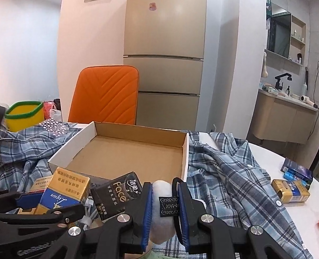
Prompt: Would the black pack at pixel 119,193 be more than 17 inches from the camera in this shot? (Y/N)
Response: N.

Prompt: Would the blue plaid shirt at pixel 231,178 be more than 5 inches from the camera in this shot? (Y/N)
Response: Y.

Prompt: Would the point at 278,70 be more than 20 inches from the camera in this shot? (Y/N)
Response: Y.

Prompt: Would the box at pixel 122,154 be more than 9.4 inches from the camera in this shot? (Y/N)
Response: Y.

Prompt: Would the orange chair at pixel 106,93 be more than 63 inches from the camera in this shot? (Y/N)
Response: N.

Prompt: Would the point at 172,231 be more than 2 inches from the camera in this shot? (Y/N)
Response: Y.

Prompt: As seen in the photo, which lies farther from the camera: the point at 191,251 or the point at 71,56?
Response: point at 71,56

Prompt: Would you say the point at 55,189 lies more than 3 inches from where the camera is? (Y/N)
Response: Y.

